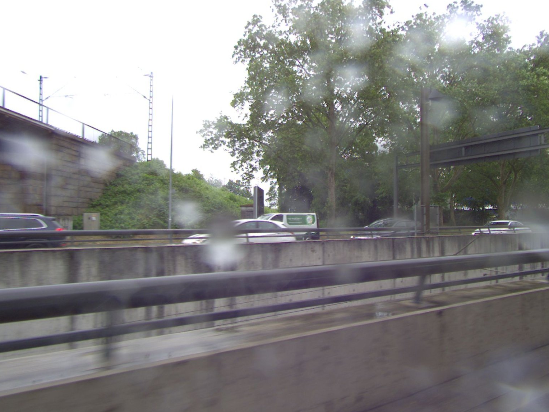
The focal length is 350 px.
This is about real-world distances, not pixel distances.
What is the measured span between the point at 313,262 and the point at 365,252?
2.46 m

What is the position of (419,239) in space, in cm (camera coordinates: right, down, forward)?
(607, 137, 1495)

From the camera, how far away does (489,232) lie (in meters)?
17.7

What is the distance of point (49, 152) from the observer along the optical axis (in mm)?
19819

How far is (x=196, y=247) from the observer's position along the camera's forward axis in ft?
32.3

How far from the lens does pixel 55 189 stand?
2001 centimetres

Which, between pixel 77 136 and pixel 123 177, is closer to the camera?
pixel 77 136

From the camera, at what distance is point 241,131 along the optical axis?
2395cm

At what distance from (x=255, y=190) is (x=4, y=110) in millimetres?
15160

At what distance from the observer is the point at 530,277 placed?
19895mm

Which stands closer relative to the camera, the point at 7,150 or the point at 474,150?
the point at 7,150

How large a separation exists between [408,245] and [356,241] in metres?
2.92

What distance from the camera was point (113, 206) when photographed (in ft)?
75.1

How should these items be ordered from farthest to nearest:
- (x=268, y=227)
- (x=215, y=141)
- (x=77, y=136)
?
(x=215, y=141) > (x=77, y=136) > (x=268, y=227)

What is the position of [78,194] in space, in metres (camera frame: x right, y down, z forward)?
(-12.39, -0.69, 22.14)

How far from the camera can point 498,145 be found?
2580 centimetres

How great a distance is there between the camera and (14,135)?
60.5 feet

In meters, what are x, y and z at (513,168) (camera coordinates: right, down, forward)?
(29.01, -4.39, 43.56)

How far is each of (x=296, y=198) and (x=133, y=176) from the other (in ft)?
151

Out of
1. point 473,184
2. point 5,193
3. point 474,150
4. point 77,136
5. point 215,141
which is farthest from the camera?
point 473,184

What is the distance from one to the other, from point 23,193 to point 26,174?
0.99 meters

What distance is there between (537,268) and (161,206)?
75.9 ft

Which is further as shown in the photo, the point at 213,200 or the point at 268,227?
the point at 213,200
